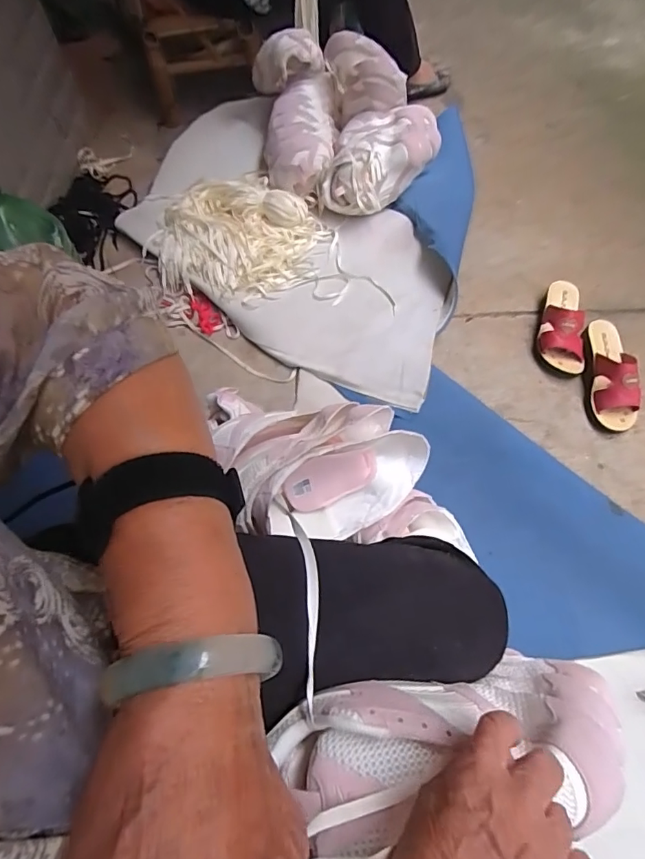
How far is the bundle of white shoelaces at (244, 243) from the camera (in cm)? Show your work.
Opposite edges: (160, 236), (329, 236)
Actual size ≈ 37.2 cm
Apparent size = 329 - 160 = 169 px
Focal length ≈ 480 px
Depth = focal length * actual size / apparent size = 480 * 37.2 / 169 = 105.7 cm
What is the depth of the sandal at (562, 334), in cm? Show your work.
Opposite edges: (559, 280), (559, 373)
Actual size ≈ 18.7 cm
Apparent size = 373 - 280 = 93 px
Depth = focal length * actual size / apparent size = 480 * 18.7 / 93 = 96.5 cm
